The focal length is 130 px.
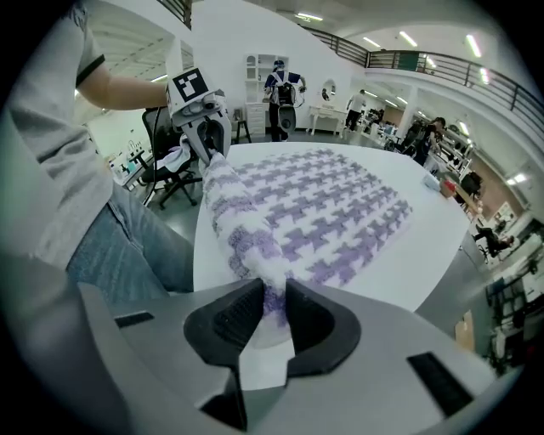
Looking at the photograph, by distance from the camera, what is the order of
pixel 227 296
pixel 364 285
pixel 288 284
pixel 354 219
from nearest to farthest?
1. pixel 227 296
2. pixel 288 284
3. pixel 364 285
4. pixel 354 219

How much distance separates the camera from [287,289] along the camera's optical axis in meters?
0.104

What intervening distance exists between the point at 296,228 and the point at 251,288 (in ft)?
0.432

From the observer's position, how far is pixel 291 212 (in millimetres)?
226

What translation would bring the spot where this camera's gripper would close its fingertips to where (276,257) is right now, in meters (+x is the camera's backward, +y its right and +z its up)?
(-0.015, 0.008, 0.017)

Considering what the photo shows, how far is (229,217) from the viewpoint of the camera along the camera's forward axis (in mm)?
130

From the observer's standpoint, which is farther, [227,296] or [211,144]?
[211,144]

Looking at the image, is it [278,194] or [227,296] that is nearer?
[227,296]

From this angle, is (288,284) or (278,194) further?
(278,194)

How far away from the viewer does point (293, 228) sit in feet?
0.675

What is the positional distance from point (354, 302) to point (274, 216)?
0.582ft

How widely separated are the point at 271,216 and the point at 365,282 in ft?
0.594

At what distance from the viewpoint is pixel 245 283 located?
0.097 meters

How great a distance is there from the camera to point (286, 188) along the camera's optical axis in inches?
10.64

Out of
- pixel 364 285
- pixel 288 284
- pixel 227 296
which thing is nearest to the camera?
pixel 227 296

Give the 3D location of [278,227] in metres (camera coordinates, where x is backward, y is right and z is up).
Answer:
(-0.208, 0.005, -0.010)

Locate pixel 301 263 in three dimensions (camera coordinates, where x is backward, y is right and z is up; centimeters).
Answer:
(-17.1, 3.6, -6.0)

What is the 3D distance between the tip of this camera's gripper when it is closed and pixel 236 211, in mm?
77

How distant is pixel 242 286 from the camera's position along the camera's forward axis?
0.091m

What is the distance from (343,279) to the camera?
0.157m

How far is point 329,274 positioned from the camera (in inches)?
6.34

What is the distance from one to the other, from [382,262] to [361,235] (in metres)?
0.058

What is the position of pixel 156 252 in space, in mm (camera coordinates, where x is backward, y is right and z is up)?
(-271, -322, -87)

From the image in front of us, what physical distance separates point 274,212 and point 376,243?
0.625 ft

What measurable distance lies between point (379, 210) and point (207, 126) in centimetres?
41.4

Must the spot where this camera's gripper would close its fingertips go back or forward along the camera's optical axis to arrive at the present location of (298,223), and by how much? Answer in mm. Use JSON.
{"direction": "forward", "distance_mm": 106}

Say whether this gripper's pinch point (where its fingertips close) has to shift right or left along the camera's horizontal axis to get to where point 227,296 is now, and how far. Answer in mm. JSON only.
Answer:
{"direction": "left", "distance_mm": 23}
